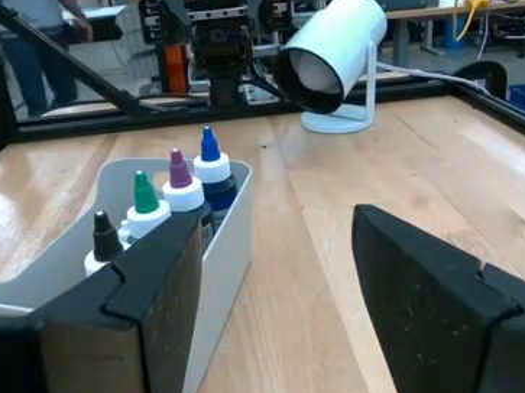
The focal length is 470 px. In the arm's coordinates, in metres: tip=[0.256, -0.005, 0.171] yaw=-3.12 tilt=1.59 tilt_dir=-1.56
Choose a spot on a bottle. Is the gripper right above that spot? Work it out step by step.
Bottle: pixel (184, 197)
Spot straight below the gripper: below the picture
Offset right in the picture ≈ -0.048 m
Offset up in the picture ≈ 0.165 m
Picture right, in the arm's axes = (cos(yaw), sin(yaw)) = (cos(-3.12), sin(-3.12)) = (-1.000, -0.022)
Picture up, in the arm's axes = (-sin(yaw), cos(yaw)) = (0.022, -1.000)
Move = offset right × picture right + offset up × picture up = -0.048 × (-1.000, -0.022) + 0.165 × (0.022, -1.000) = (0.052, -0.164) m
New position = tip + move = (0.256, -0.005) + (0.052, -0.164) = (0.308, -0.169) m
Length of the move = √(0.052² + (-0.164)²) = 0.172 m
Lined up (within 0.02 m)? 0.172 ≥ 0.02, so no
